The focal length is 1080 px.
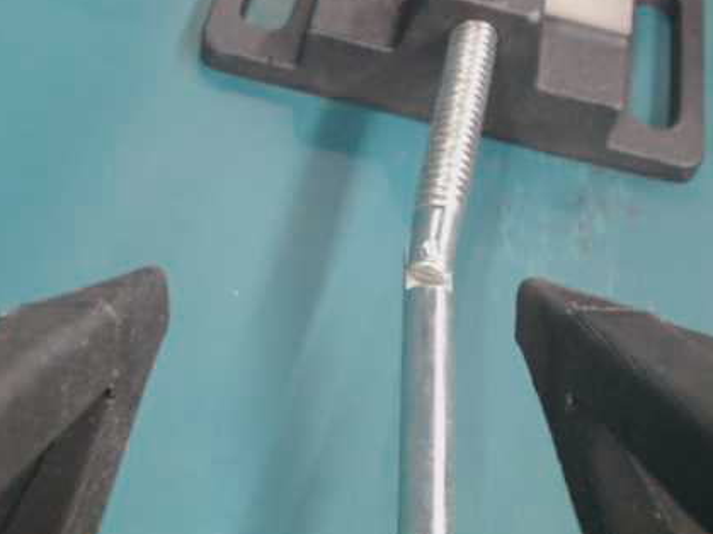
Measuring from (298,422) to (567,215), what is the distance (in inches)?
4.40

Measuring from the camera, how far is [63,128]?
0.324 meters

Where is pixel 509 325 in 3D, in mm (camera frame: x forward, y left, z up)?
(314, -44, -17)

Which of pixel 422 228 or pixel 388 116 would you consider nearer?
pixel 422 228

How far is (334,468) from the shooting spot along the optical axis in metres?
0.282

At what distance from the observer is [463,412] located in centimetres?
29.7

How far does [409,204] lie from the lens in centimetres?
33.1

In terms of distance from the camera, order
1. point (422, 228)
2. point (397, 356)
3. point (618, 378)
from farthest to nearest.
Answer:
point (397, 356)
point (422, 228)
point (618, 378)

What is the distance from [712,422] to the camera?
0.338 ft

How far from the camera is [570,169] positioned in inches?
13.74

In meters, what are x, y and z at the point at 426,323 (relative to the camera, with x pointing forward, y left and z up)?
(0.253, -0.016, -0.013)

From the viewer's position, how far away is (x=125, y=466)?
0.273 meters

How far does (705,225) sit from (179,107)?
0.170 m

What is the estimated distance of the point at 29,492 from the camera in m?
0.132

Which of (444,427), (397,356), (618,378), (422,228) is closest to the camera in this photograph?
(618,378)

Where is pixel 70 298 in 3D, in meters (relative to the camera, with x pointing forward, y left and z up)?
(0.140, 0.037, -0.004)

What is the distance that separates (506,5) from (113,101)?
0.123 metres

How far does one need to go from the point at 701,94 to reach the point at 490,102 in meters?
0.081

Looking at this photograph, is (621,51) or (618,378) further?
(621,51)

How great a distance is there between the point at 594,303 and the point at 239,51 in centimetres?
21.9

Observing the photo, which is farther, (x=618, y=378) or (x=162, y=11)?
(x=162, y=11)

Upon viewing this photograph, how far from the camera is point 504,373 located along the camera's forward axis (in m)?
0.305

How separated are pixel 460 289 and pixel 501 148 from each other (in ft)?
0.186
